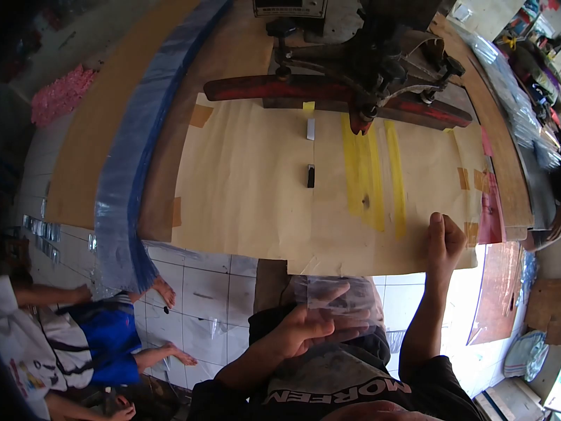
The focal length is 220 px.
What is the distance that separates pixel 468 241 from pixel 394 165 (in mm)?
216

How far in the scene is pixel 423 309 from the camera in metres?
0.289

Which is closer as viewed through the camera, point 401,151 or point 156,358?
point 401,151

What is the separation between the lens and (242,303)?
124.4 cm

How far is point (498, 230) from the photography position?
28.8cm

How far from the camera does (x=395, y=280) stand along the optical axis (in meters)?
1.250

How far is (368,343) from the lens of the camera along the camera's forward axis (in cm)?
39.2

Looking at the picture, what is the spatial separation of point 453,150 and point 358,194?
0.260 m

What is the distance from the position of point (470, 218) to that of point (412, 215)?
0.151m

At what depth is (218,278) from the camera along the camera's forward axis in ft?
4.124

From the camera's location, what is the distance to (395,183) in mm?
320

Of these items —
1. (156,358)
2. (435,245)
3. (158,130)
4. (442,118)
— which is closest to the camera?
(435,245)

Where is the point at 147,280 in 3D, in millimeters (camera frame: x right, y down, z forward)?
(-262, 132, 350)

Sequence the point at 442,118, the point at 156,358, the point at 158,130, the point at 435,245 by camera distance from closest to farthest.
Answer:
1. the point at 435,245
2. the point at 442,118
3. the point at 158,130
4. the point at 156,358

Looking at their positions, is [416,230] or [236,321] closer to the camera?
[416,230]

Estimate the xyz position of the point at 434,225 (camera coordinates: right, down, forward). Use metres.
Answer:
(0.209, 0.019, 0.242)

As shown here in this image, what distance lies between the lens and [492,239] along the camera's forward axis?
29.2 cm

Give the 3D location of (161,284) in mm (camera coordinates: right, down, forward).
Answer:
(-824, 487, 1255)

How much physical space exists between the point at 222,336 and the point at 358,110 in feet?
4.614

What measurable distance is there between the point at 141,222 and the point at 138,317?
1.510 m

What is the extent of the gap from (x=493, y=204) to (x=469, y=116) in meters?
0.203

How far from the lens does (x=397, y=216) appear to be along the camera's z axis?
1.010 feet

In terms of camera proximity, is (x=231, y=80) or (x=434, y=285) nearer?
(x=434, y=285)
